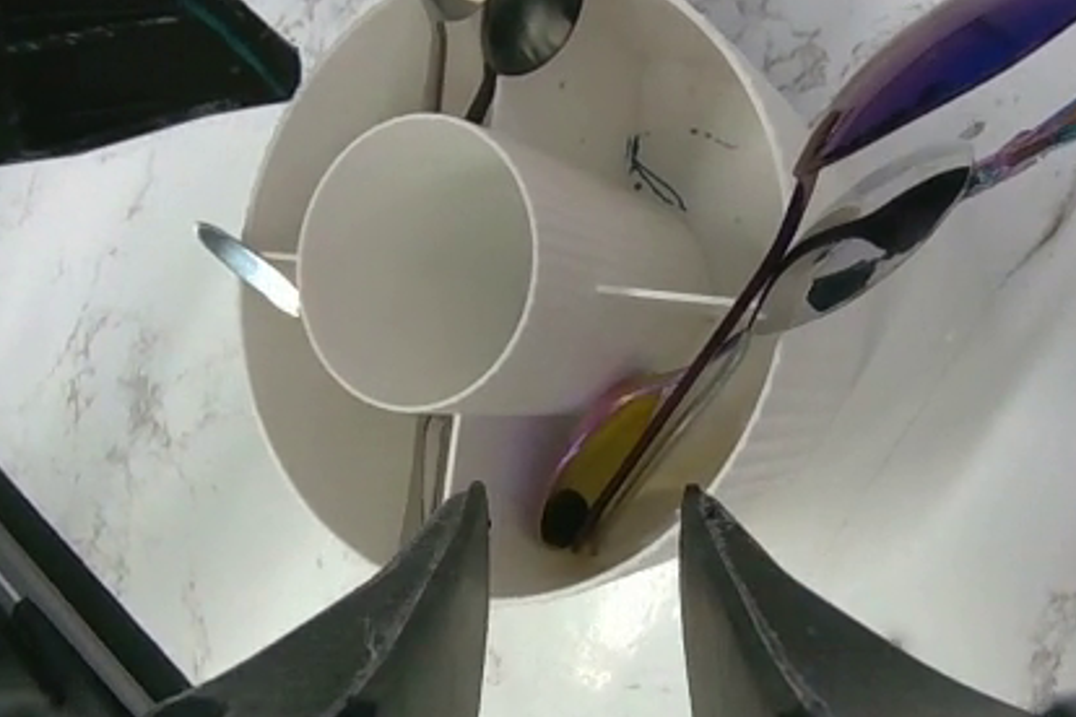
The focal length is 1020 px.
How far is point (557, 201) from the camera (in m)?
0.207
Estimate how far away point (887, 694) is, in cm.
7.8
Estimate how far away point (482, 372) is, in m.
0.217
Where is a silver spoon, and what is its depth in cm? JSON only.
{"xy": [534, 9], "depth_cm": 22.3}
